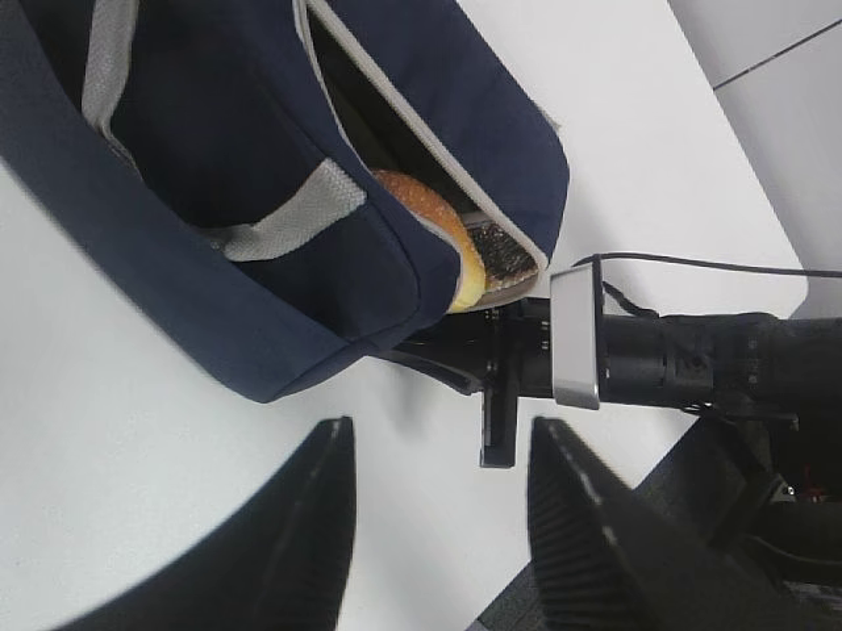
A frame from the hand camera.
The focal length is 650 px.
Along the direction of approach, how far does the grey strap seen at x=103, y=51 lie ahead of the tips? I need it in mm. A rough figure will do. Answer: 167 millimetres
can u tell if the grey strap seen at x=103, y=51 is left or right of gripper Answer: left
Per the end effector's camera, does it need to go up or down to point at the grey strap seen at x=103, y=51? Answer: up
